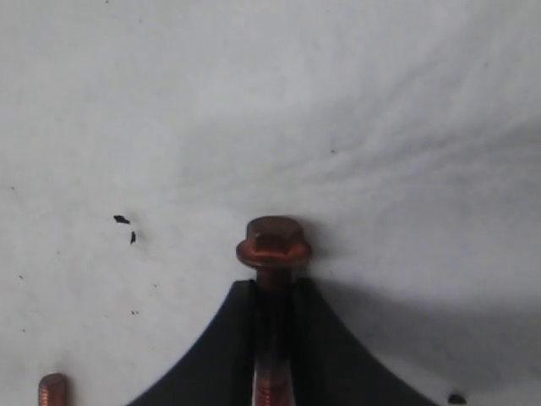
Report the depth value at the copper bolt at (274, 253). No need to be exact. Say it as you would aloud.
one hundred two millimetres
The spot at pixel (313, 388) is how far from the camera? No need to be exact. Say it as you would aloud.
eighty-one millimetres
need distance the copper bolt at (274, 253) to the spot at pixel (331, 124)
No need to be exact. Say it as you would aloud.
thirty-six millimetres
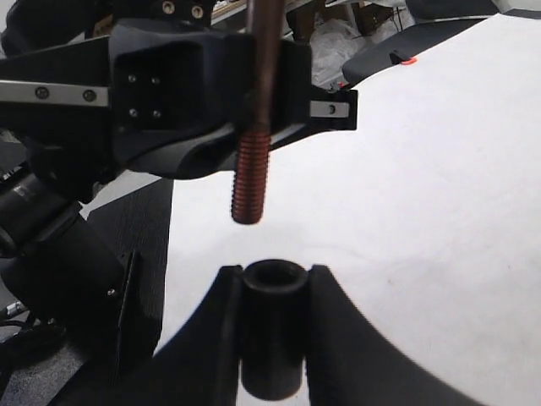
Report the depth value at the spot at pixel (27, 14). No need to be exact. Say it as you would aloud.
two hundred seven millimetres
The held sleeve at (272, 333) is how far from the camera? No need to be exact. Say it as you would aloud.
one hundred one millimetres
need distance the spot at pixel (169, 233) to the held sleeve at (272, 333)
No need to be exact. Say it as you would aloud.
four hundred twenty-seven millimetres
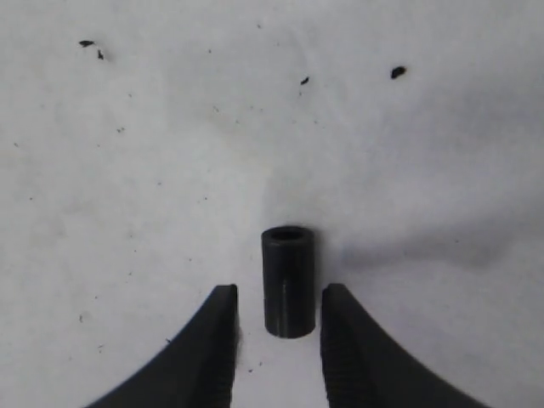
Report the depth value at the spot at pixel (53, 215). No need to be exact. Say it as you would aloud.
one hundred seventy-three millimetres
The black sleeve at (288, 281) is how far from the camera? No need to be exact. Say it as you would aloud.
one hundred thirty-three millimetres
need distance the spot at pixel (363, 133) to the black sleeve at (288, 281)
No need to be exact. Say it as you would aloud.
fifty-three millimetres
